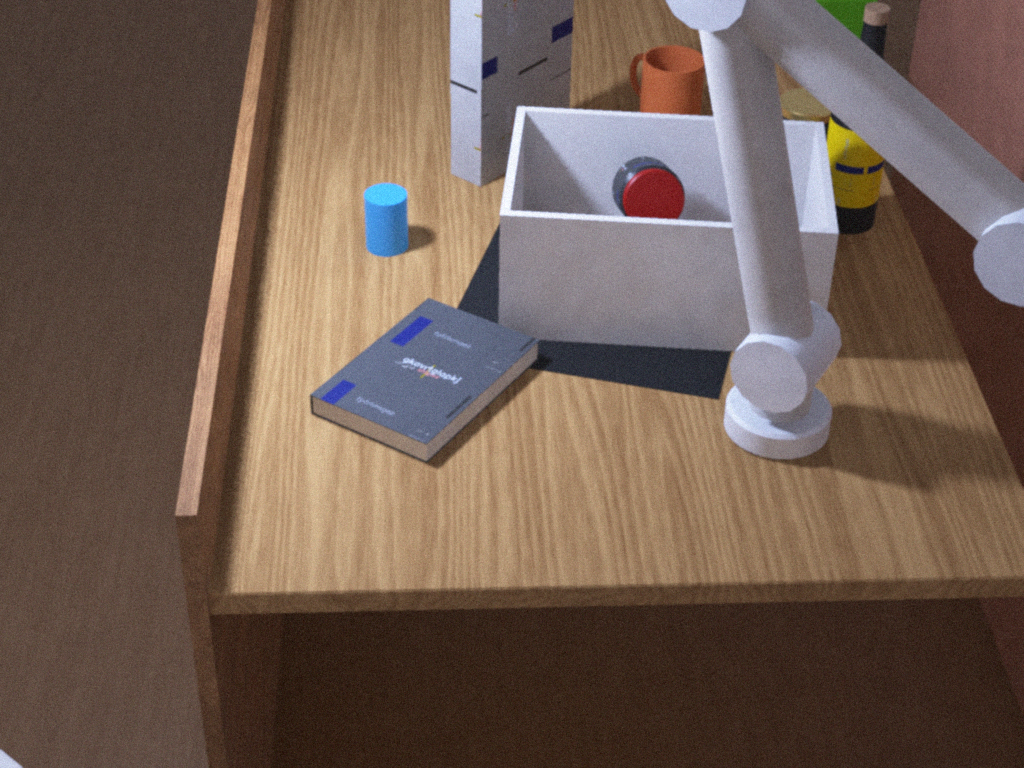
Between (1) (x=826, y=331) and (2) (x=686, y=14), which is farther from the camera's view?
(1) (x=826, y=331)

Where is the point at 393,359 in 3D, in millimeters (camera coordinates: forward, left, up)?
(1982, 135, 28)

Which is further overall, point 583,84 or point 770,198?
point 583,84

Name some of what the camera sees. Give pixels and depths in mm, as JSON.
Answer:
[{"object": "mug", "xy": [669, 80], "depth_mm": 2411}, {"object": "jar", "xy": [648, 190], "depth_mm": 2074}]

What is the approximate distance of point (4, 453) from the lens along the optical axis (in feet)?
9.393

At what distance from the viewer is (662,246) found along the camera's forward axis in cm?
197.2

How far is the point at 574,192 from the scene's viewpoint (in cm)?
222.7

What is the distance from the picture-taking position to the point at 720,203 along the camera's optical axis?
222.0cm

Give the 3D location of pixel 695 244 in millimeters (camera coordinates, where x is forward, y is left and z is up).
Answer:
(1967, -208, 158)

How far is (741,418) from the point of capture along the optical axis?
1.893 meters

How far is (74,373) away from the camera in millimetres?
3041

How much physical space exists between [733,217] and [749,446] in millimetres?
264

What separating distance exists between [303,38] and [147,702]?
103.4 centimetres

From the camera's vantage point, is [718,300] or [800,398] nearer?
[800,398]

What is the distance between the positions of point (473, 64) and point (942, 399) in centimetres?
73.9

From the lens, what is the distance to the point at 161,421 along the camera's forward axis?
293.8 cm

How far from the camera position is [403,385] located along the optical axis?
194.3 centimetres

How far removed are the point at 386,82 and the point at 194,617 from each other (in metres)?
1.111
